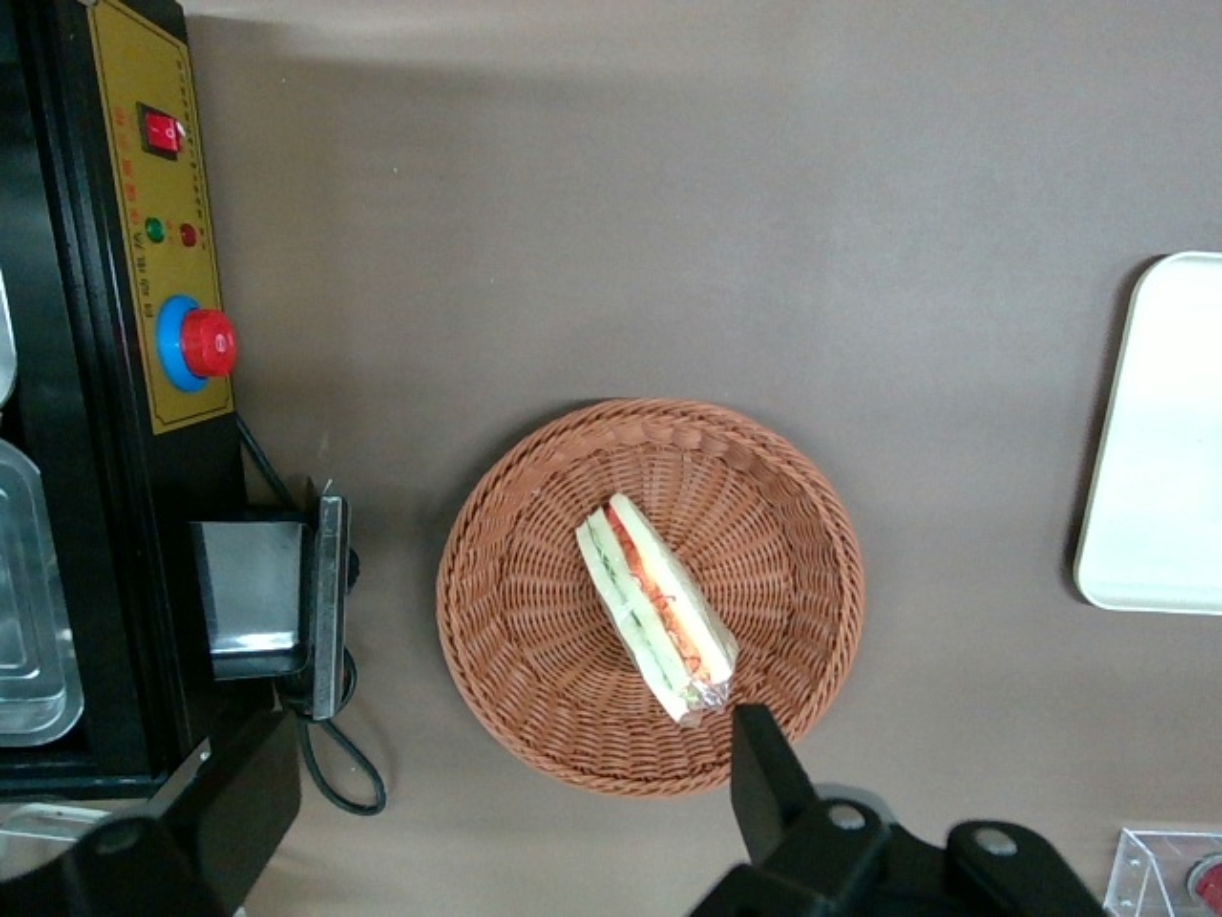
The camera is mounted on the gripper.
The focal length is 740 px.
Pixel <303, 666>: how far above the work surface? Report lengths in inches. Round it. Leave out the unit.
3

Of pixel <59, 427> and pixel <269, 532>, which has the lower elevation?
pixel <269, 532>

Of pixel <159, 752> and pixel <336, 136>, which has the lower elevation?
pixel <336, 136>

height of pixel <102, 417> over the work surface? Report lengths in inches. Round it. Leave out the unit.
5

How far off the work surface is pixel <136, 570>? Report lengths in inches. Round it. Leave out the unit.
5

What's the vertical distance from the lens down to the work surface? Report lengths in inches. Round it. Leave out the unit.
21

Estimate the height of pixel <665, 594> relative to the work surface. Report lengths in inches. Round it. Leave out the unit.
3

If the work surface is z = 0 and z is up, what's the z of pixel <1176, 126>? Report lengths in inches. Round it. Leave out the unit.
0

